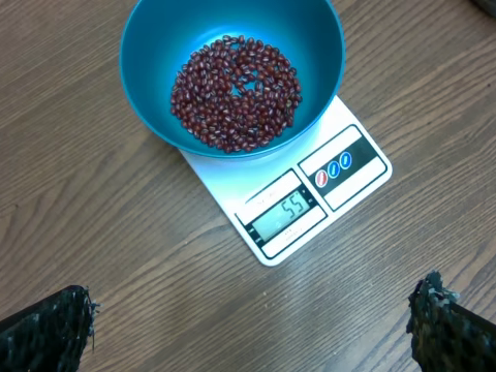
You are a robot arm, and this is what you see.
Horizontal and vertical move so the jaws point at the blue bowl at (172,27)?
2.8 inches to the left and 2.7 inches up in the gripper's own frame.
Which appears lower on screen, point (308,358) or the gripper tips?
Point (308,358) is lower in the camera image.
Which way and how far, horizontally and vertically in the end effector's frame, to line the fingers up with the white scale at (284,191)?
The sideways and vertical offset from the gripper's axis to the white scale at (284,191) is 1.1 inches to the right and 2.6 inches down.
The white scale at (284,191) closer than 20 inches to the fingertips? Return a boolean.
True
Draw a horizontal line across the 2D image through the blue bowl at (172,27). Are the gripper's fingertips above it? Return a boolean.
False.
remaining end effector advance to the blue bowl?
About 9.8 inches along the axis.
